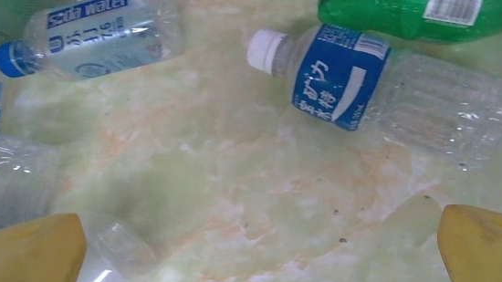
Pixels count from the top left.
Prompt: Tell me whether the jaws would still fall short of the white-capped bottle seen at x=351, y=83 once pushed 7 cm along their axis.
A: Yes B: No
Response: A

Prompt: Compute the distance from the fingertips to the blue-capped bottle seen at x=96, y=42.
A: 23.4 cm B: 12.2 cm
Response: A

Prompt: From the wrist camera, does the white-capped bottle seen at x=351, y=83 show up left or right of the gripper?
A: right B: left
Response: A

